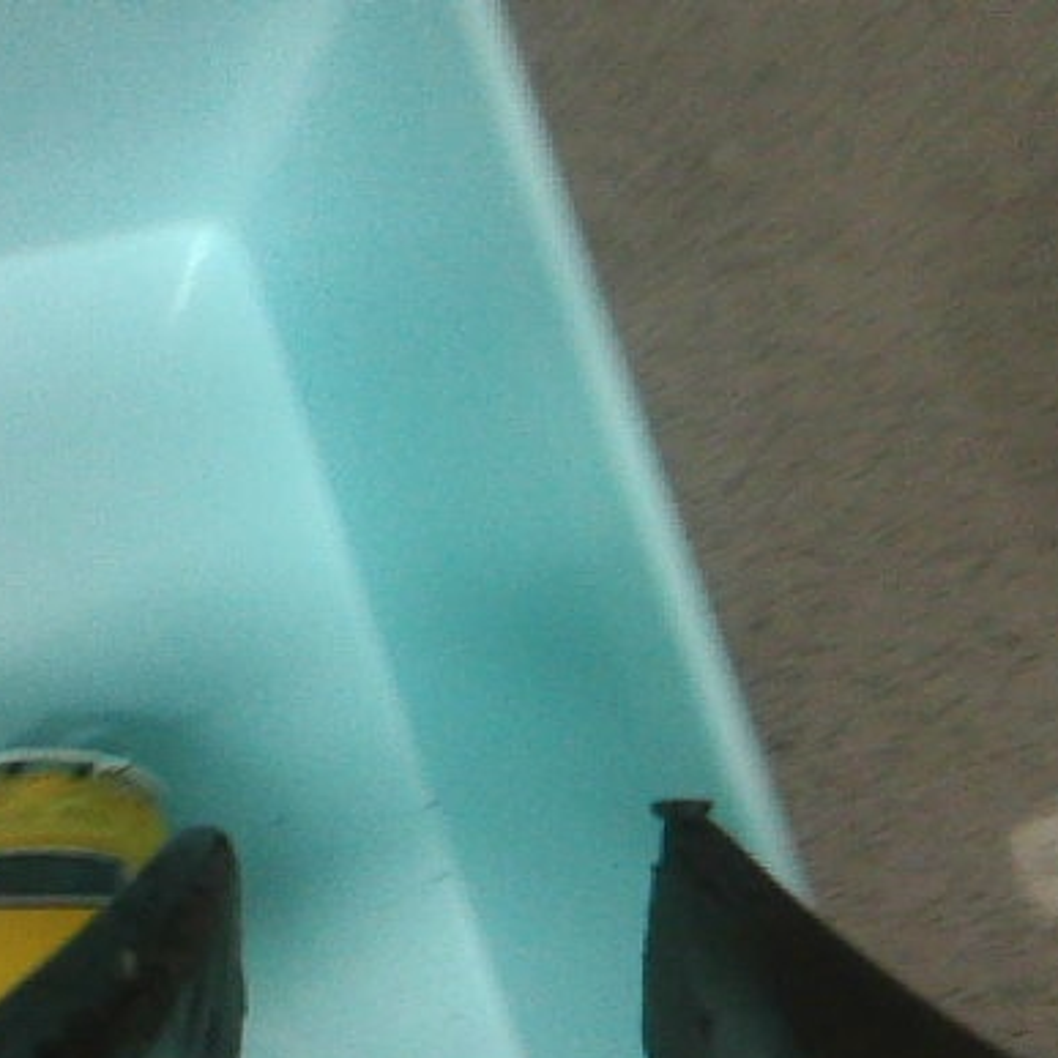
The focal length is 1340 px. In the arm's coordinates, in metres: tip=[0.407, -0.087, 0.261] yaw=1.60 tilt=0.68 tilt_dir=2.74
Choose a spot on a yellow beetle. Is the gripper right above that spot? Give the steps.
Yellow beetle: at (34, 835)
Going straight down, the gripper lands at: (167, 957)
Gap right in the image ~ -0.028 m
Gap up in the image ~ 0.019 m
Image right, in the arm's axes = (cos(yaw), sin(yaw)) = (cos(1.60), sin(1.60)) = (-0.029, 1.000)
Image up, in the arm's axes = (-sin(yaw), cos(yaw)) = (-1.000, -0.029)
Move = gap right * image right + gap up * image up = -0.028 * (-0.029, 1.000) + 0.019 * (-1.000, -0.029) = (-0.018, -0.029) m
Target = tip + move = (0.407, -0.087) + (-0.018, -0.029) = (0.389, -0.116) m
Length of the move = sqrt((-0.018)**2 + (-0.029)**2) = 0.034 m
Lined up (within 0.02 m)? 0.034 >= 0.02, so no
